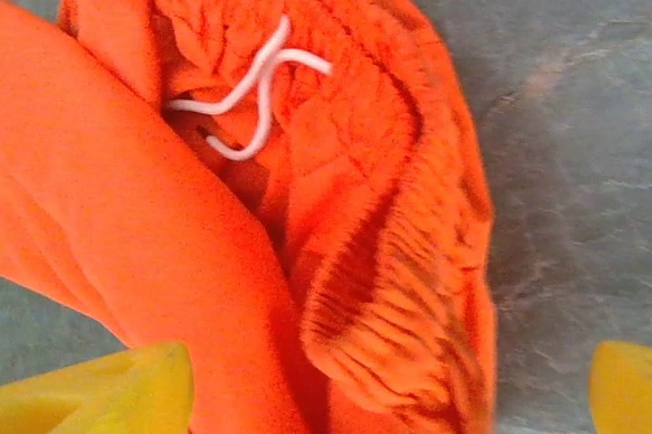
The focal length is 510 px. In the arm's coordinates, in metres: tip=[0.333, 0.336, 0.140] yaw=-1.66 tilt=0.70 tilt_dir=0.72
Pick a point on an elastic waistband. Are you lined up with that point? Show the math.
Elastic waistband: pixel (385, 257)
Going straight down, the gripper lands at: (550, 267)
Error right in the picture: about -0.015 m
Error up in the picture: about 0.016 m
Picture right, in the arm's axes = (cos(yaw), sin(yaw)) = (cos(-1.66), sin(-1.66)) = (-0.089, -0.996)
Picture up, in the arm's axes = (-sin(yaw), cos(yaw)) = (0.996, -0.089)
Move = error right * picture right + error up * picture up = -0.015 * (-0.089, -0.996) + 0.016 * (0.996, -0.089) = (0.017, 0.014) m
Goal = tip + move = (0.333, 0.336) + (0.017, 0.014) = (0.350, 0.350) m
Length of the move = sqrt(0.017^2 + 0.014^2) = 0.022 m
Lined up (within 0.02 m)? 0.022 >= 0.02, so no
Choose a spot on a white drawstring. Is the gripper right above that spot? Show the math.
White drawstring: pixel (246, 85)
Going straight down, the gripper lands at: (550, 267)
Error right in the picture: about -0.117 m
Error up in the picture: about 0.075 m
Picture right, in the arm's axes = (cos(yaw), sin(yaw)) = (cos(-1.66), sin(-1.66)) = (-0.089, -0.996)
Picture up, in the arm's axes = (-sin(yaw), cos(yaw)) = (0.996, -0.089)
Move = error right * picture right + error up * picture up = -0.117 * (-0.089, -0.996) + 0.075 * (0.996, -0.089) = (0.085, 0.110) m
Goal = tip + move = (0.333, 0.336) + (0.085, 0.110) = (0.418, 0.446) m
Length of the move = sqrt(0.085^2 + 0.110^2) = 0.139 m
Lined up (within 0.02 m)? 0.139 >= 0.02, so no
